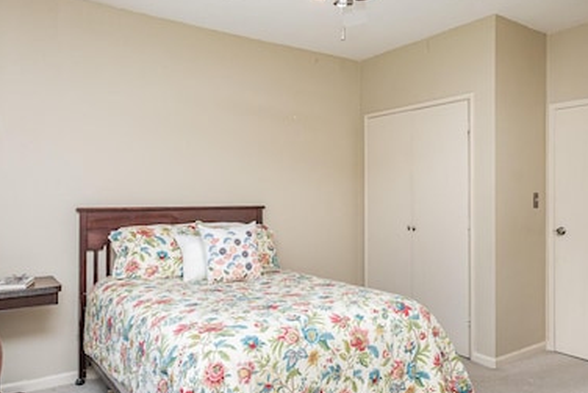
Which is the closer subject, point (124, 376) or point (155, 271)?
point (124, 376)

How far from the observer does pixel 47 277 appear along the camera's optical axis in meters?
3.27

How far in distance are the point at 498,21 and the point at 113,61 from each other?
275 centimetres

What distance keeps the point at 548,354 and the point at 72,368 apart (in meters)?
3.49

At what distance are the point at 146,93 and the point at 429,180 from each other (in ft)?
7.54

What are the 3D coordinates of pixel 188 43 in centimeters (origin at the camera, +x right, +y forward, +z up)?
(-79, 388, 117)

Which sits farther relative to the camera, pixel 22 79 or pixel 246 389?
pixel 22 79

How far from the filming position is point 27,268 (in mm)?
3303

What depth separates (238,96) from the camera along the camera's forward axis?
411 cm

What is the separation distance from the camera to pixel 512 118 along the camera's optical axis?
3.62 meters

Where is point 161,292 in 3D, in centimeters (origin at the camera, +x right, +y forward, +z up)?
(-71, 279, -52)

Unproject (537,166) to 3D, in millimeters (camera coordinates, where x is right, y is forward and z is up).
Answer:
(1930, 3812, 235)

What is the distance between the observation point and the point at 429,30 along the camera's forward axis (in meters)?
3.88

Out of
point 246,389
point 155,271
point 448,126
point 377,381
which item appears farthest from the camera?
point 448,126

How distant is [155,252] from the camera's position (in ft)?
10.7

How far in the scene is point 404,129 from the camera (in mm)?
4307

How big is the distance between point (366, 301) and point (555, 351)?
235cm

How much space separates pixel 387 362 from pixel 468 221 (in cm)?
179

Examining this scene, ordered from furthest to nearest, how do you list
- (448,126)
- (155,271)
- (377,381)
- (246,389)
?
1. (448,126)
2. (155,271)
3. (377,381)
4. (246,389)

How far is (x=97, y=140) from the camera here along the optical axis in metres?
3.52

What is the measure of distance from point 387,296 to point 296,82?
8.10 ft

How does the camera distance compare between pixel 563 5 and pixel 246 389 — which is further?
pixel 563 5

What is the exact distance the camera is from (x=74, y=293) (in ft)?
11.3
